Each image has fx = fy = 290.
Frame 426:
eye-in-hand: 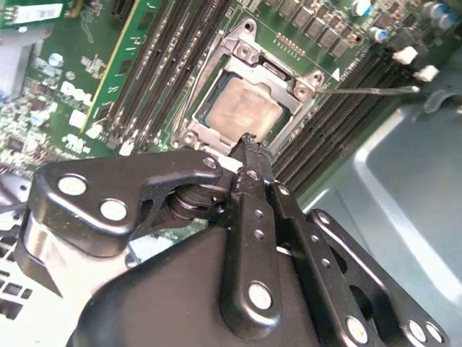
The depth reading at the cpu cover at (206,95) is 0.19 metres.
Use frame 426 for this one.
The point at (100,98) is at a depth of 0.17 metres.
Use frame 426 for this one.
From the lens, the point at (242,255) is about 0.07 metres away.
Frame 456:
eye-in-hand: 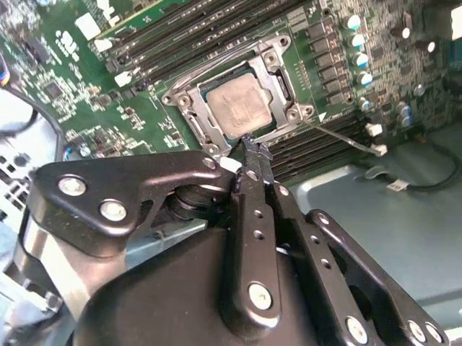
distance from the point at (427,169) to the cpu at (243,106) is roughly 0.14 metres
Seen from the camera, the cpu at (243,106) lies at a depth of 0.21 metres.
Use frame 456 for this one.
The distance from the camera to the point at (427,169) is 0.21 metres.
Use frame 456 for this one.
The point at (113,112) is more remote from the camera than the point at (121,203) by 0.15 metres.
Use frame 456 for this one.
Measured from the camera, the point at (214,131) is 0.23 metres away.
